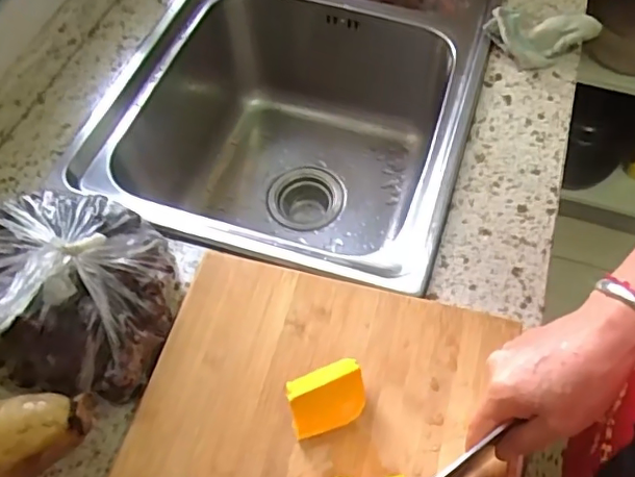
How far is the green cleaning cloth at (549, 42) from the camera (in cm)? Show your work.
Opposite edges: (483, 27), (597, 36)
Physical span ≈ 13.8 cm
Apparent span = sqrt((597 - 483)^2 + (36 - 27)^2) = 114 px
Focal length ≈ 580 px
Distance from the camera = focal length * physical span / apparent span = 580 * 13.8 / 114 = 70.2 cm
